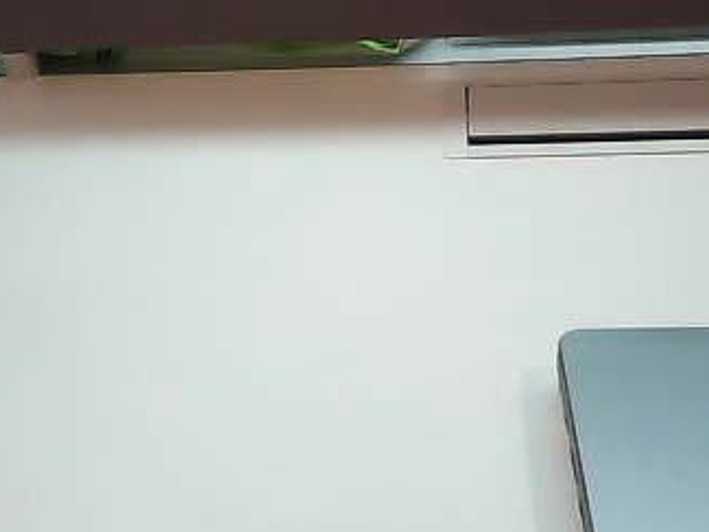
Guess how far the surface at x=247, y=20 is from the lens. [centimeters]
Estimated at 67.7cm.
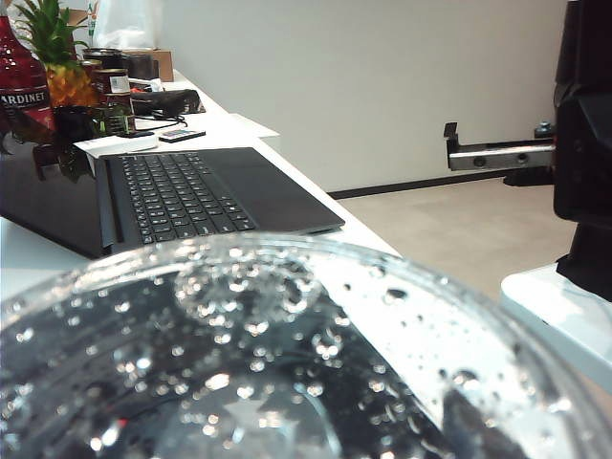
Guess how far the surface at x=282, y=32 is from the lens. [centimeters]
Estimated at 197.2cm.
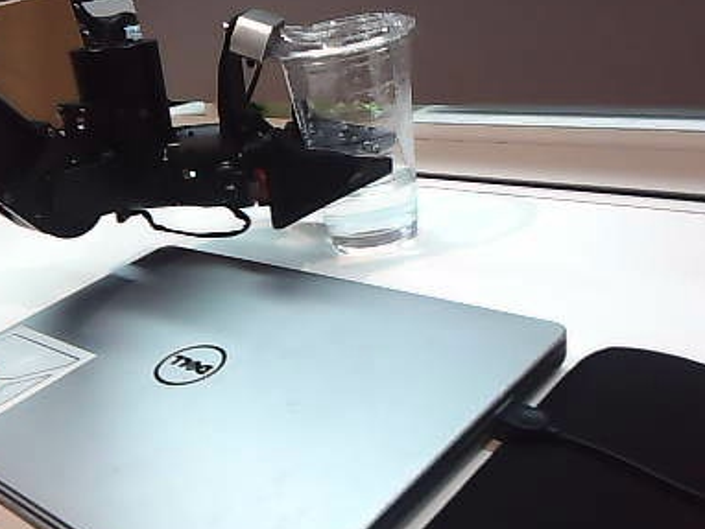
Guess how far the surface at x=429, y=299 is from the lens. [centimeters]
Estimated at 47.3cm.
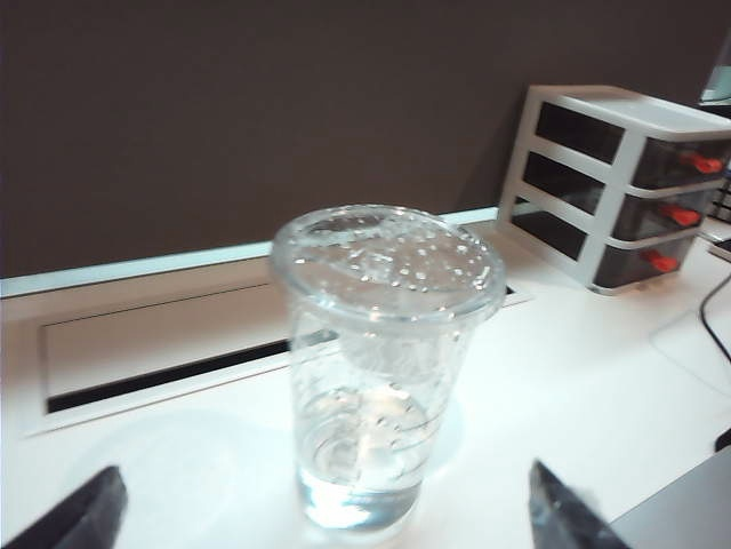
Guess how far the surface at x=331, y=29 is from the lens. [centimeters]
Estimated at 40.5cm.
